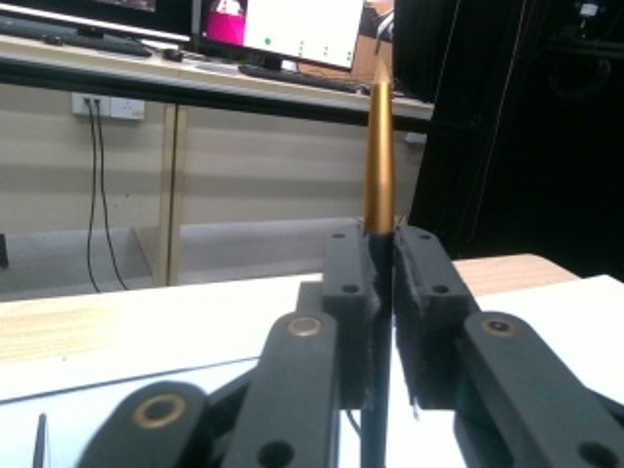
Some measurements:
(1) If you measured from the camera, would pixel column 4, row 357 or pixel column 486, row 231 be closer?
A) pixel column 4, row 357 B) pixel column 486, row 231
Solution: A
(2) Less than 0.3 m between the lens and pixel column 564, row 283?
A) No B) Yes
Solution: A
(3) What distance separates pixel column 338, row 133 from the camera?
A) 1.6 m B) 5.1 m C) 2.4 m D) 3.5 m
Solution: A
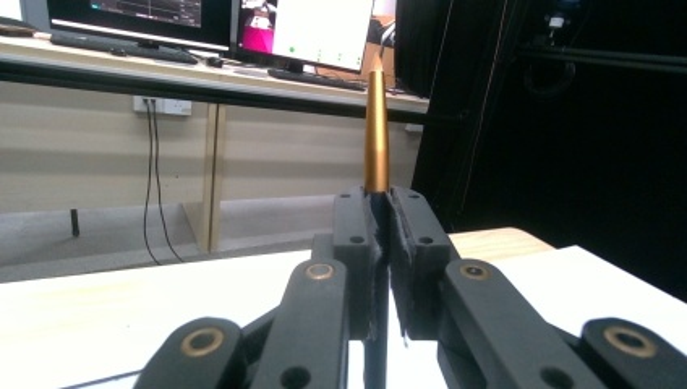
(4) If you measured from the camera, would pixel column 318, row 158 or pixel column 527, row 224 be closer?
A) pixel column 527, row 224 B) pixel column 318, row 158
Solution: A
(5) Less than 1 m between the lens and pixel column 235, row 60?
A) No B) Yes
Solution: A
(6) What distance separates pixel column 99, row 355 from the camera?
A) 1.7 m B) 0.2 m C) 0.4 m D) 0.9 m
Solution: B
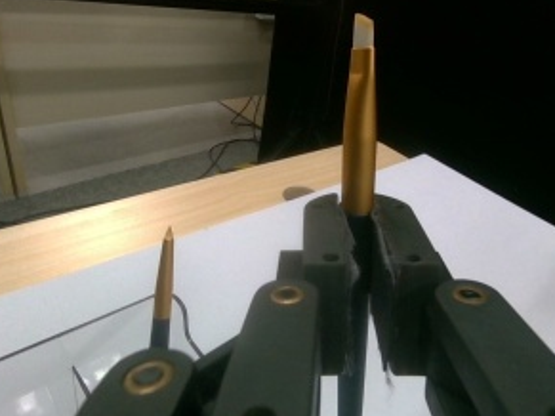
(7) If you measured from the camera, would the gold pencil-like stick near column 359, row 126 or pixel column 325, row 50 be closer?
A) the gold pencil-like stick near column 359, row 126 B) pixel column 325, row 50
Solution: A
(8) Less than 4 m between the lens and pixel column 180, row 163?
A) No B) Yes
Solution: B
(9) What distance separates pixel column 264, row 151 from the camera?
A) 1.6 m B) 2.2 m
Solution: A
